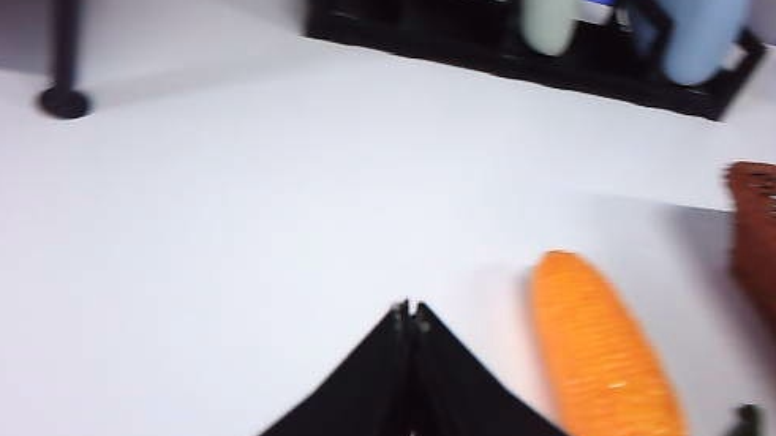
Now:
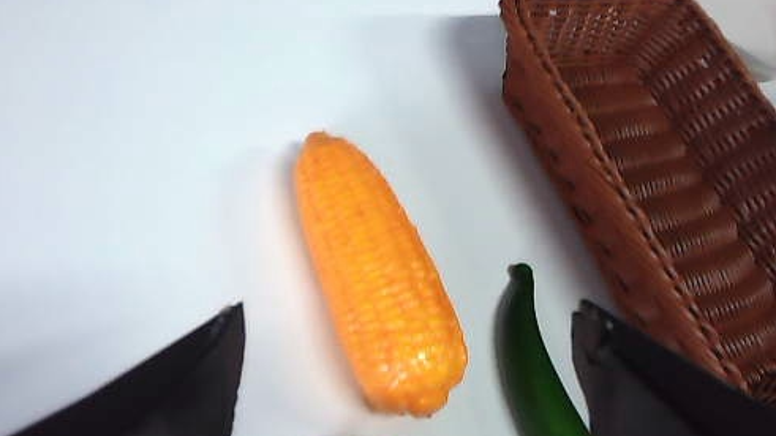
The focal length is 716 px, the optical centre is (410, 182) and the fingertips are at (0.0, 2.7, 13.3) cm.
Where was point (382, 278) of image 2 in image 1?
[606, 347]
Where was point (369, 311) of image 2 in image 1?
[591, 373]
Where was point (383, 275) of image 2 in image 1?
[607, 345]
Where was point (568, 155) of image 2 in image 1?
out of view
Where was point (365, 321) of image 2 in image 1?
[587, 381]
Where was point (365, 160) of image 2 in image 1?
[596, 267]
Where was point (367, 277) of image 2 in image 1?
[591, 345]
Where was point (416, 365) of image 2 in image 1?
[636, 422]
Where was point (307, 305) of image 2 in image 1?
[535, 382]
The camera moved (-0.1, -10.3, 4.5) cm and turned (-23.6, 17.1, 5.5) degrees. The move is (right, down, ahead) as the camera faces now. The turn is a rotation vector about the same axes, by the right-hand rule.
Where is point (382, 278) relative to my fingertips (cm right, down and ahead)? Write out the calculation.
Same point in image 1: (606, 347)
Lens distortion: small
Without the rotation = (606, 347) rotated by (23.6, -17.1, -5.5) degrees = (385, 37)
Shift in y = 37 - 278 = -241 px
Pixels from centre = 37 - 182 = -145 px
Depth = (focal length * move down - pixels from centre * move ahead) / shift = (716 * (-10.3) - (-145) * 4.5) / (-241) = (-7374.8 - (-652.5)) / (-241) = -6722.3 / (-241) = 27.9 cm
Right of the camera = (x - centre x) * depth / focal length = (382 - 410) * 27.9 / 716 = -1.1 cm
Down from the camera = (y - centre y) * depth / focal length = (278 - 182) * 27.9 / 716 = 3.7 cm
Offset = (right, down, depth) - fingertips = (-1.1, 3.7, 27.9) - (0.0, 2.7, 13.3) = (-1.1, 1.0, 14.6) cm
Between the fingers? no
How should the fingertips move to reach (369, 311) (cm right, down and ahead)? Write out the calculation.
Same point in image 1: (591, 373)
Lens distortion: small
Without the rotation = (591, 373) rotated by (23.6, -17.1, -5.5) degrees = (372, 63)
Shift in y = 63 - 311 = -248 px
Pixels from centre = 63 - 182 = -119 px
Depth = (focal length * move down - pixels from centre * move ahead) / shift = (716 * (-10.3) - (-119) * 4.5) / (-248) = (-7374.8 - (-535.5)) / (-248) = -6839.3 / (-248) = 27.6 cm
Right of the camera = (x - centre x) * depth / focal length = (369 - 410) * 27.6 / 716 = -1.6 cm
Down from the camera = (y - centre y) * depth / focal length = (311 - 182) * 27.6 / 716 = 5.0 cm
Offset = (right, down, depth) - fingertips = (-1.6, 5.0, 27.6) - (0.0, 2.7, 13.3) = (-1.6, 2.3, 14.3) cm
Between the fingers? no
